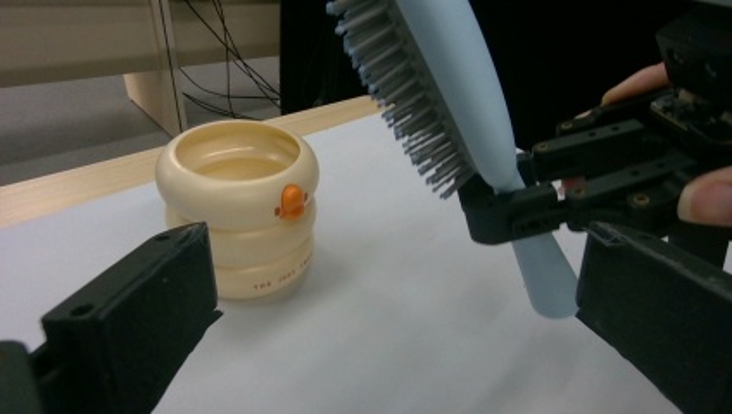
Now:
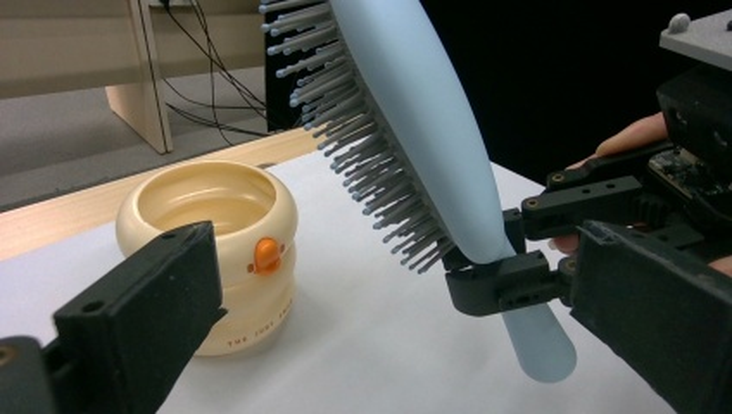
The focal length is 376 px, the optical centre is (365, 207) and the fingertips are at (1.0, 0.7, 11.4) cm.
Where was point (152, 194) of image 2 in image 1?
[188, 148]
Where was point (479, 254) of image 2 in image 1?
[494, 176]
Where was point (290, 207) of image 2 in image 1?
[313, 162]
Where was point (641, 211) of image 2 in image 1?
[642, 149]
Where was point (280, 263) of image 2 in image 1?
[303, 211]
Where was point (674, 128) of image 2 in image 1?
[672, 69]
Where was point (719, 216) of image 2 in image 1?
[710, 142]
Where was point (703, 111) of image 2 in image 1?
[696, 46]
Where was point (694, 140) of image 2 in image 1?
[690, 78]
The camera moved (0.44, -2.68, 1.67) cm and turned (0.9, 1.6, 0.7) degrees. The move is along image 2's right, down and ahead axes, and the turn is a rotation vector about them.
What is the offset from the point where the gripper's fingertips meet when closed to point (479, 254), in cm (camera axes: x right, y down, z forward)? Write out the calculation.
Match in image 1: (494, 176)
Lens distortion: small
Corrected for the turn = (494, 176) rotated by (-0.9, -1.6, -0.7) degrees = (482, 181)
Parallax in y = 181 - 254 = -73 px
Pixels from centre = 181 - 207 = -26 px
Depth = (focal length × move down - pixels from centre × move ahead) / parallax = (376 × (-2.68) - (-26) × 1.67) / (-73) = (-1007.68 - (-43.42)) / (-73) = -964.26 / (-73) = 13.2 cm
Right of the camera = (x - centre x) × depth / focal length = (479 - 365) × 13.2 / 376 = 4.0 cm
Down from the camera = (y - centre y) × depth / focal length = (254 - 207) × 13.2 / 376 = 1.6 cm
Offset = (right, down, depth) - fingertips = (4.0, 1.6, 13.2) - (1.0, 0.7, 11.4) = (3.0, 0.9, 1.8) cm
Is that point where the fingertips would close? maybe
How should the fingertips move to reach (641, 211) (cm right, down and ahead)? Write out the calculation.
Match in image 1: (642, 149)
Lens distortion: small
Corrected for the turn = (642, 149) rotated by (-0.9, -1.6, -0.7) degrees = (625, 153)
Parallax in y = 153 - 211 = -58 px
Pixels from centre = 153 - 207 = -54 px
Depth = (focal length × move down - pixels from centre × move ahead) / parallax = (376 × (-2.68) - (-54) × 1.67) / (-58) = (-1007.68 - (-90.18)) / (-58) = -917.5 / (-58) = 15.8 cm
Right of the camera = (x - centre x) × depth / focal length = (641 - 365) × 15.8 / 376 = 11.6 cm
Down from the camera = (y - centre y) × depth / focal length = (211 - 207) × 15.8 / 376 = 0.2 cm
Offset = (right, down, depth) - fingertips = (11.6, 0.2, 15.8) - (1.0, 0.7, 11.4) = (10.6, -0.5, 4.4) cm
Is that point where the fingertips would close? no
